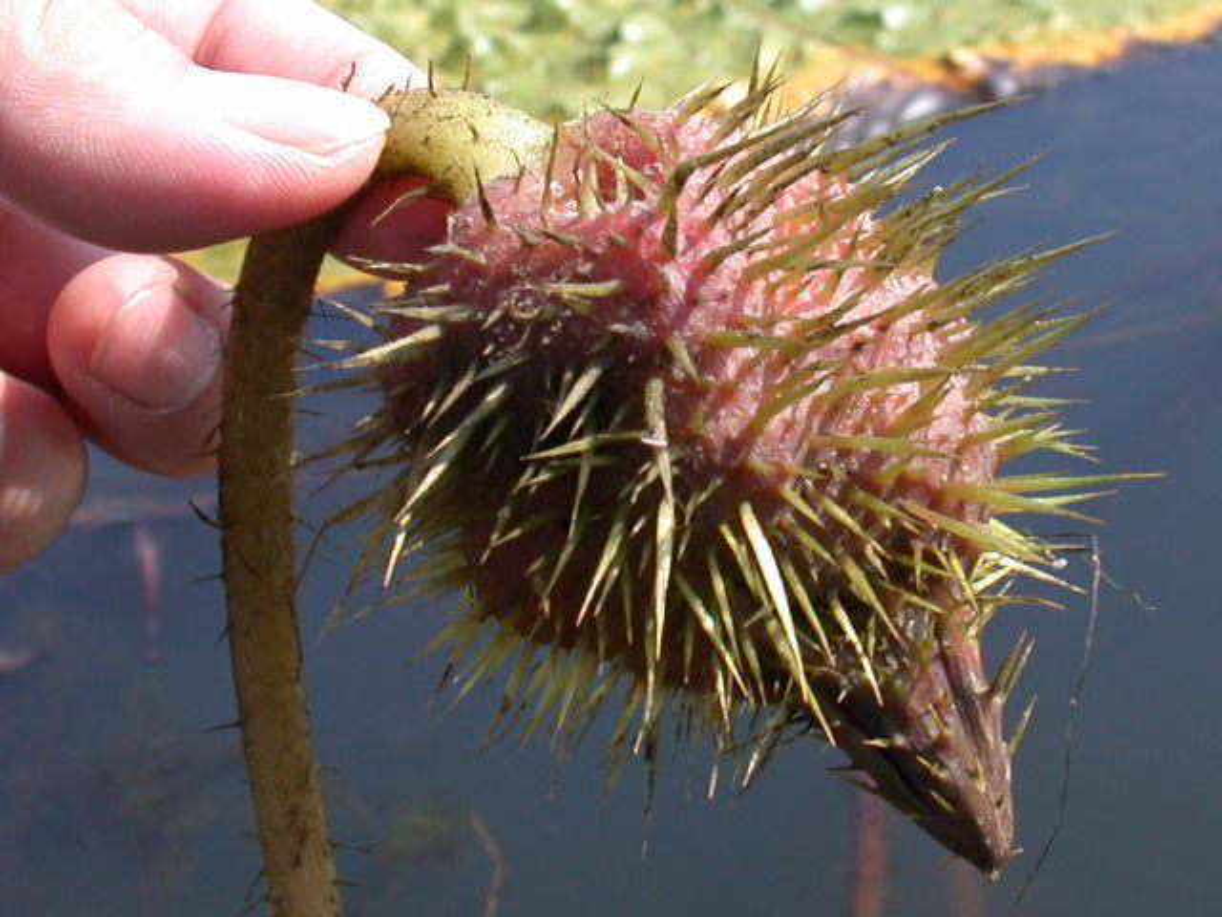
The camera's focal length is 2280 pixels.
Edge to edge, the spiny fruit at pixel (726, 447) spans 53 mm.
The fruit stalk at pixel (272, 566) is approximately 6 mm in width.
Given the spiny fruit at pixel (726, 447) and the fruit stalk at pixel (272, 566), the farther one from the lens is the fruit stalk.
